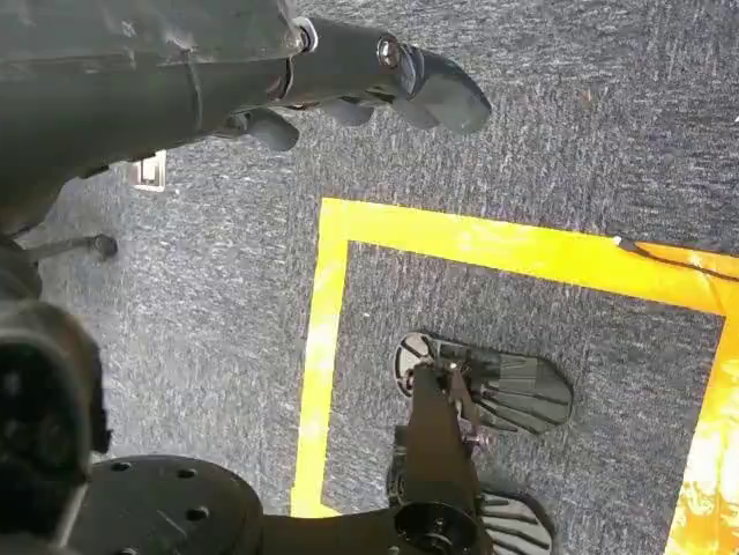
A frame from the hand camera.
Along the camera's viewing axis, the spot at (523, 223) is 23.8 inches out.
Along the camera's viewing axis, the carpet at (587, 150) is 22.1 inches out.
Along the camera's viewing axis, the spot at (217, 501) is 8.1 inches out.
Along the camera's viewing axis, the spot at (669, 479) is 21.3 inches out.
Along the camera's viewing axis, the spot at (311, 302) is 32.1 inches out.
